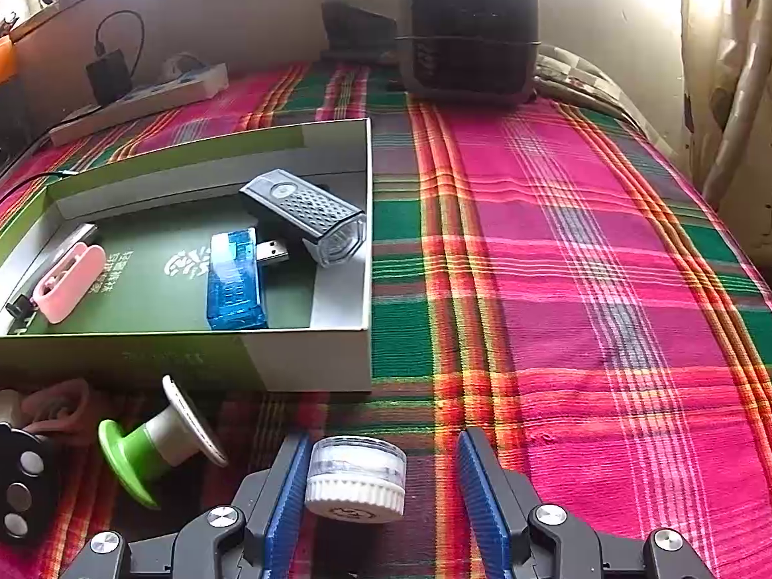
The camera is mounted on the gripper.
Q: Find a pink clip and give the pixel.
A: column 70, row 283
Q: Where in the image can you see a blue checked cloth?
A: not in this picture
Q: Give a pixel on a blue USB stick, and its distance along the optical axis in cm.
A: column 236, row 283, 15.3 cm
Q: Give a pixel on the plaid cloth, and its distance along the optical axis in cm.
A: column 584, row 289, 16.8 cm
